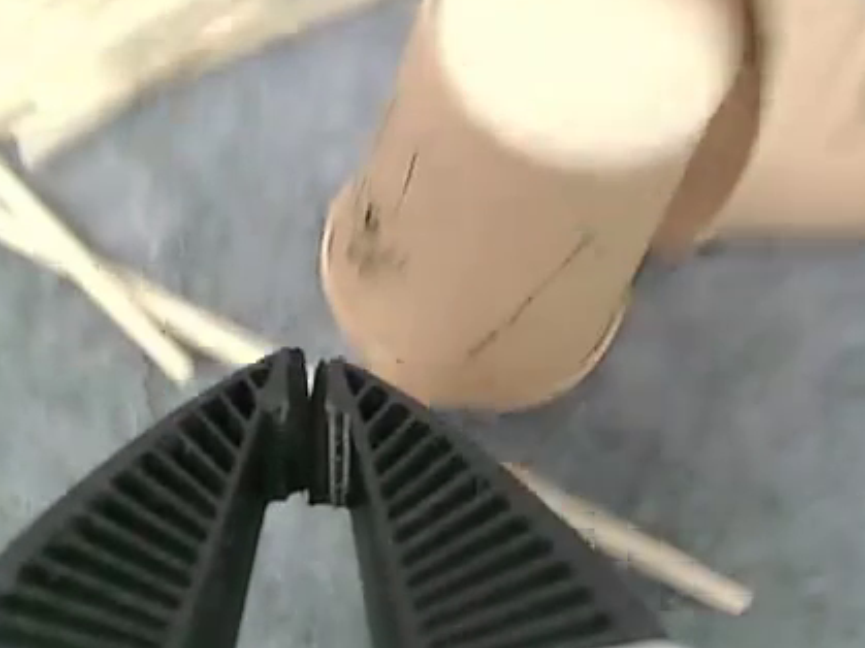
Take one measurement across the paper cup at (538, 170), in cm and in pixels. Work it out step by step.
True size: about 5.3 cm
Edge pixels: (392, 102), (656, 225)
Size in pixels = sqrt((656 - 392)^2 + (225 - 102)^2) = 291 px
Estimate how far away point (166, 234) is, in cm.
22.9
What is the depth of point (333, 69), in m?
0.254
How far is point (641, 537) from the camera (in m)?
0.202
